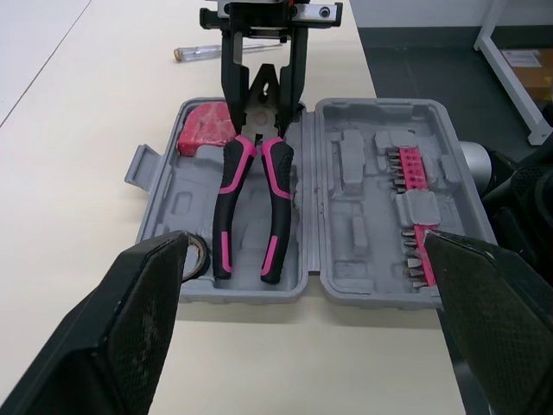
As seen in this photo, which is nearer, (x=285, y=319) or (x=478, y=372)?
(x=478, y=372)

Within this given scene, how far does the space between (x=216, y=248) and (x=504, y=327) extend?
0.179 m

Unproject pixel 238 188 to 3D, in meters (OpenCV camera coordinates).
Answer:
(-0.027, -0.014, 0.232)

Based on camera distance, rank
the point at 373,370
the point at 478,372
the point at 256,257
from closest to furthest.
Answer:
the point at 478,372
the point at 373,370
the point at 256,257

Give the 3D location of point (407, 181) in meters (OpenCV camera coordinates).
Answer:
(0.099, -0.021, 0.263)

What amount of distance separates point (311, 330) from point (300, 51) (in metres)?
0.180

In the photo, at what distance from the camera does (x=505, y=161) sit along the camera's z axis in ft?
1.190

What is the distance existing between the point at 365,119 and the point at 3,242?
12.76 inches

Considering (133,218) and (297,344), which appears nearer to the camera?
(297,344)

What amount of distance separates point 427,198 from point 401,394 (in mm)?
133

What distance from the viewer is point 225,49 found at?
222 mm

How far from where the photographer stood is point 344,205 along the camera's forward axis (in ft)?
0.871

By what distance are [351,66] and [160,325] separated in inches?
14.99

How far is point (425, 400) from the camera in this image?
19.3 centimetres

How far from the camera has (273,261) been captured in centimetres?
21.8

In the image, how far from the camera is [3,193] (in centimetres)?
29.5

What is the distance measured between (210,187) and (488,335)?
233 millimetres

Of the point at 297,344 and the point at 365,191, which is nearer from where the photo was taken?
the point at 297,344

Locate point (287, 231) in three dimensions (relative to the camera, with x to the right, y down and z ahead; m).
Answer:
(0.005, 0.014, 0.224)

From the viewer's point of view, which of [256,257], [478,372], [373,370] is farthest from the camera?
[256,257]

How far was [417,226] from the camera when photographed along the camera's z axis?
23.9 centimetres

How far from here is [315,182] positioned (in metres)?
0.261

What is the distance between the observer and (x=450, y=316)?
0.285 feet
